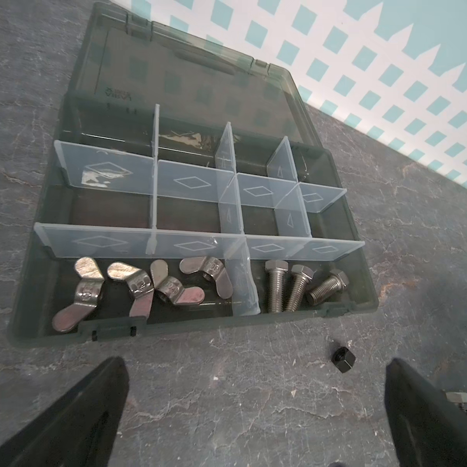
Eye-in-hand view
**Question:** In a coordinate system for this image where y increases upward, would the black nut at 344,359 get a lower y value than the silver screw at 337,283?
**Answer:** yes

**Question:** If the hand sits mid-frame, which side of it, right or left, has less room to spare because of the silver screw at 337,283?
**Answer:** right

